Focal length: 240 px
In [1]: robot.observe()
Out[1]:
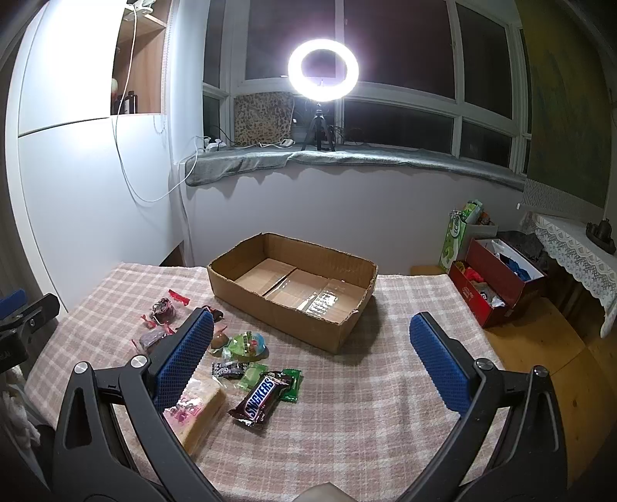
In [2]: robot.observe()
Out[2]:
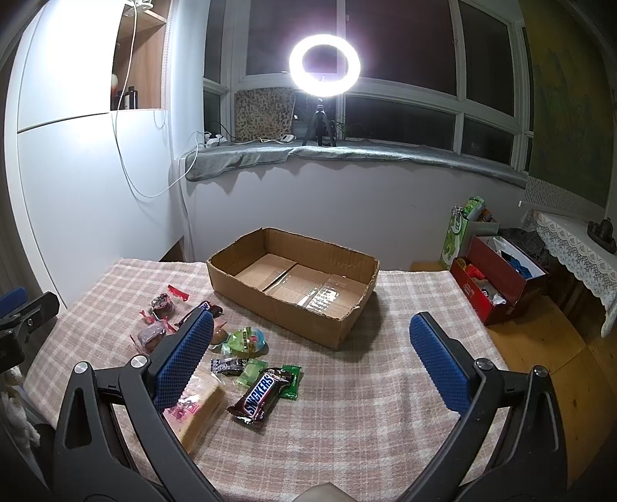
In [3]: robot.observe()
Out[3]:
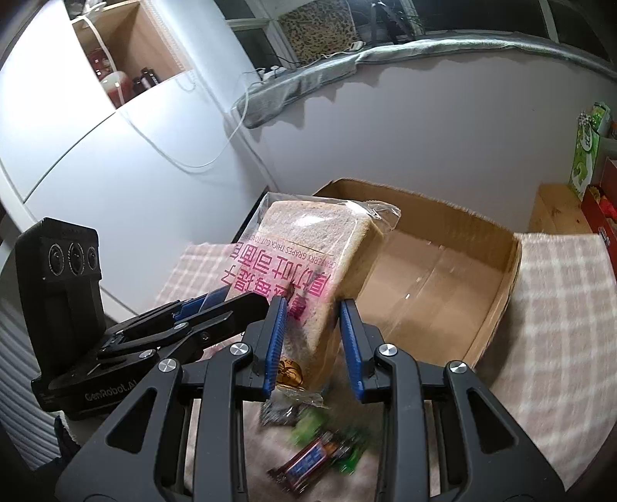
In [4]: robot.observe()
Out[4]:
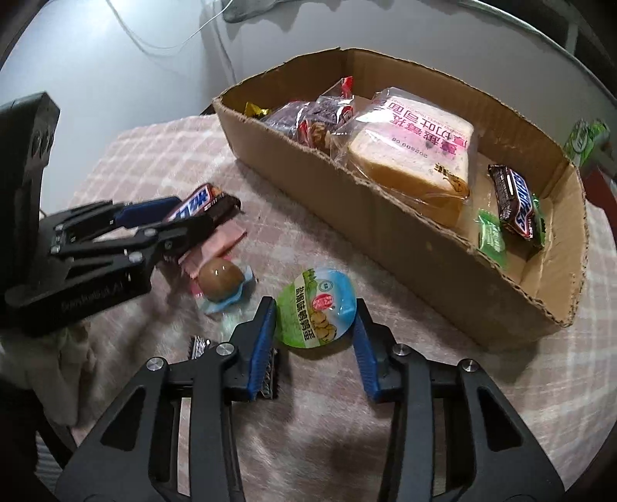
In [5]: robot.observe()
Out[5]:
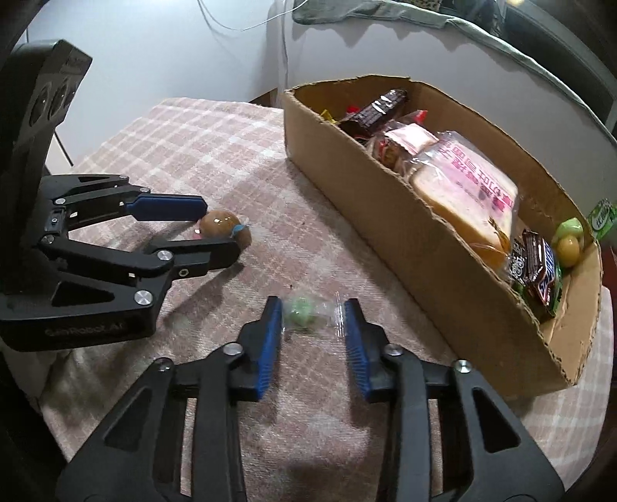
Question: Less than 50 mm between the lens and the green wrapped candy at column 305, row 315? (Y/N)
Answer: N

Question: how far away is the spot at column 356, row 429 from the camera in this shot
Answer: Depth: 90 mm.

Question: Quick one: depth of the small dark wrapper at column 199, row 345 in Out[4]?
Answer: The small dark wrapper at column 199, row 345 in Out[4] sits about 118 mm away.

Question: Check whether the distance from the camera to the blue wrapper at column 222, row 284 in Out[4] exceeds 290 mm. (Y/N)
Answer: N

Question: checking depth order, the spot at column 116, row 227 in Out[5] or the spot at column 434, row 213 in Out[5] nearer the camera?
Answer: The closer one is the spot at column 434, row 213 in Out[5].

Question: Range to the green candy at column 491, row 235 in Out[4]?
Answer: Its depth is about 121 mm.

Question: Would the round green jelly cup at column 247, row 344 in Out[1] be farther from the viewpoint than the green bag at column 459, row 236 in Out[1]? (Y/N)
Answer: N

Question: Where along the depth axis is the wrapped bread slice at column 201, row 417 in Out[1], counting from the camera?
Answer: 182 mm, roughly.

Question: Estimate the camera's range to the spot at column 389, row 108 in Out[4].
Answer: Approximately 141 mm.

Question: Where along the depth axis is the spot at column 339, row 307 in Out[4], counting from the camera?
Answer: Approximately 106 mm.

